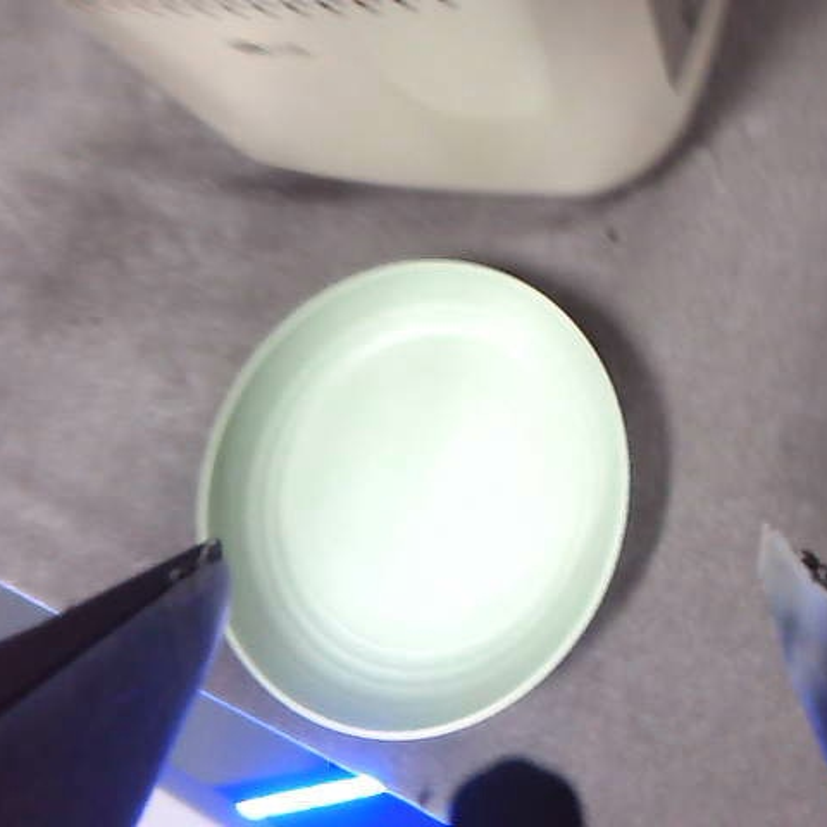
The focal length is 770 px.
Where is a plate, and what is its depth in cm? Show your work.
Pixel: (414, 483)
Opposite edges: (354, 275), (478, 720)
Size in the image = sqrt((478 - 354)^2 + (720 - 275)^2) = 462 px
True size ≈ 20.3 cm
Depth = focal length * true size / size in the image = 770 * 20.3 / 462 = 33.8 cm
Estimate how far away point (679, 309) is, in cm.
32.6
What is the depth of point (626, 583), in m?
0.308
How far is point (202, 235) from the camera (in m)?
0.434
